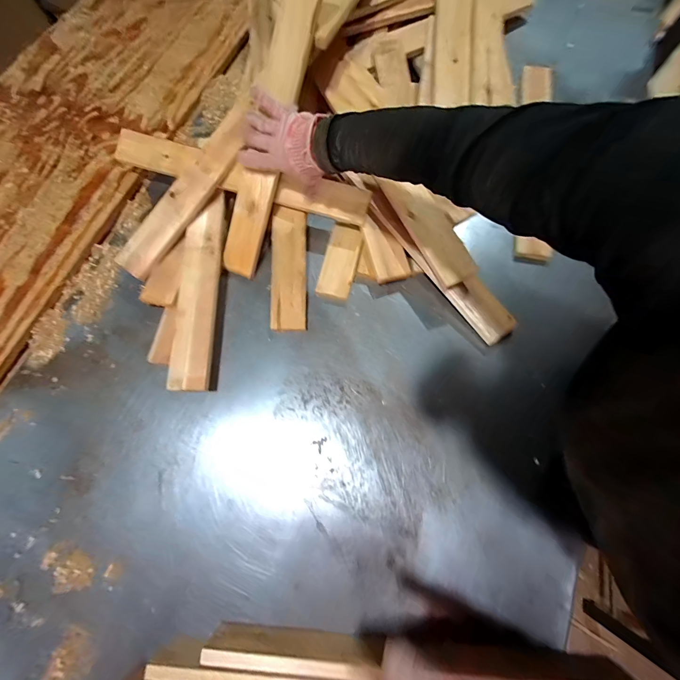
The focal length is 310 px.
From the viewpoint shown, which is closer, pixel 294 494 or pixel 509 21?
pixel 294 494

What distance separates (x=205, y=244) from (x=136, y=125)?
0.382 m

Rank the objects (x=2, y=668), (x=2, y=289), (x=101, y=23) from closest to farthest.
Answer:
1. (x=2, y=668)
2. (x=2, y=289)
3. (x=101, y=23)

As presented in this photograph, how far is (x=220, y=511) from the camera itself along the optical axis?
0.453 meters

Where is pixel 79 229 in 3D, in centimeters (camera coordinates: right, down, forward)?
(-49.1, -20.9, 58.1)

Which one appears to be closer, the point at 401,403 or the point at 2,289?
the point at 401,403

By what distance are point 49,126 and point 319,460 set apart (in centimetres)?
91.1

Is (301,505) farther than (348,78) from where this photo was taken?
No

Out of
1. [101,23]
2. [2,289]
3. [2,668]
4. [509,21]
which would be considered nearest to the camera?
[2,668]

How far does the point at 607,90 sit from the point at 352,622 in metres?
1.158

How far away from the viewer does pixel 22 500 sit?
457 millimetres

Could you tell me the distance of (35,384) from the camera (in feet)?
1.692

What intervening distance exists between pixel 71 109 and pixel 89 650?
100.4 centimetres

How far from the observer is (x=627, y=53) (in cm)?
70.1

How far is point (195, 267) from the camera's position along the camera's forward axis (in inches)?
20.97

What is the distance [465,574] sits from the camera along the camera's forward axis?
421 millimetres

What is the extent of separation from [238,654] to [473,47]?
1.050 meters

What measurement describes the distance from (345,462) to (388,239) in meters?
0.384

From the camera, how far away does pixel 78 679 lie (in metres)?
0.393

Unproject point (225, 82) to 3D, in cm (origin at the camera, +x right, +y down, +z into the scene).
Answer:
(-27.2, -61.0, 73.0)

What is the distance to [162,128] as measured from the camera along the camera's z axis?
0.669 meters

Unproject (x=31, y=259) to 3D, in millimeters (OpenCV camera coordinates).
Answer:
(-569, -149, 569)

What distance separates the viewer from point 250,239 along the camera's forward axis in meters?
0.550
